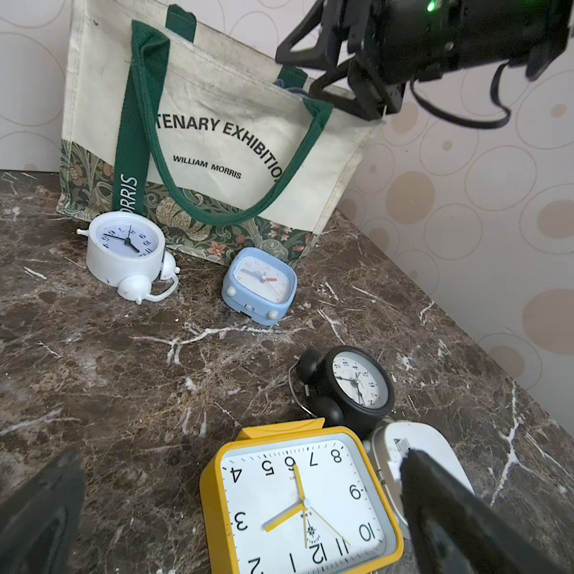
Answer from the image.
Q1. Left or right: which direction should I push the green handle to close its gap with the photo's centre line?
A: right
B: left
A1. A

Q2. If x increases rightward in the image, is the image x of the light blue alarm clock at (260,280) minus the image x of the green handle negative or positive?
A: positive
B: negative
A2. A

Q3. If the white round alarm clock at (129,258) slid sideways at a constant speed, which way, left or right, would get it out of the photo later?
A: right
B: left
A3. A

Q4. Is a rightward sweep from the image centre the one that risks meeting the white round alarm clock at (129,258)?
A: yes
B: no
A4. B

